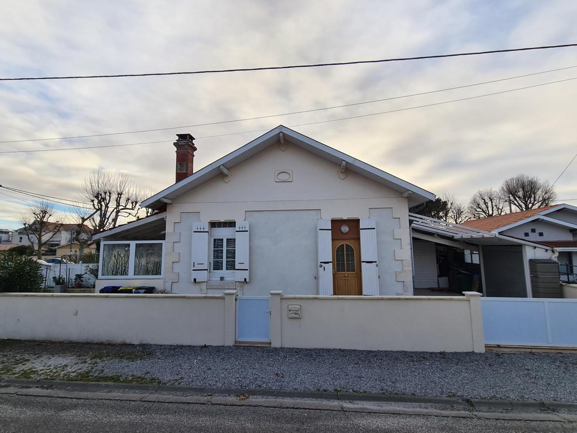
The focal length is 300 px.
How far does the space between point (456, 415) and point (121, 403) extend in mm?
4309

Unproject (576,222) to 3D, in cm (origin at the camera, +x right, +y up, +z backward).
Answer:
(1252, -28, -1281)

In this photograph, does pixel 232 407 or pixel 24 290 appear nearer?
pixel 232 407

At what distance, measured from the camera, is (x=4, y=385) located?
4527 mm

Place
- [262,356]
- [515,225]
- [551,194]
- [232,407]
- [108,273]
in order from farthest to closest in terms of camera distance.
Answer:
[551,194]
[515,225]
[108,273]
[262,356]
[232,407]

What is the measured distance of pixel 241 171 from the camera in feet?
27.9

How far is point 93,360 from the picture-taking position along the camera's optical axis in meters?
5.22

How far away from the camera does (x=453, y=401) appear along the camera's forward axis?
12.8 feet

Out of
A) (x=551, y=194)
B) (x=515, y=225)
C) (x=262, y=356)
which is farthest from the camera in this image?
(x=551, y=194)

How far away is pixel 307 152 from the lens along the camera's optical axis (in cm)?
840

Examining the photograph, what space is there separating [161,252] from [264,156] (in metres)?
4.12

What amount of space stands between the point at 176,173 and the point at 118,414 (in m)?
7.58

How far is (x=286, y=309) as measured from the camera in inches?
226

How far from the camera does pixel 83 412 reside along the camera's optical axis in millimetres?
3715

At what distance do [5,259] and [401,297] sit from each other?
9163 mm

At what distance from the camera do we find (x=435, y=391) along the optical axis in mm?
4094

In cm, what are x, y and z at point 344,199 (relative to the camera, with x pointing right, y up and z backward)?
(154, 46, -812)

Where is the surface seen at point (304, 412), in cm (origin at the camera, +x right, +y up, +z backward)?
(20, -244, -367)

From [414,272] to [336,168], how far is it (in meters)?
7.59

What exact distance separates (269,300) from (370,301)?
1936mm

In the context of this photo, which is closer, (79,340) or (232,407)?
(232,407)

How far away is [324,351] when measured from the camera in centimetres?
548

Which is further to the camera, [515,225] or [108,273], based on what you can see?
[515,225]
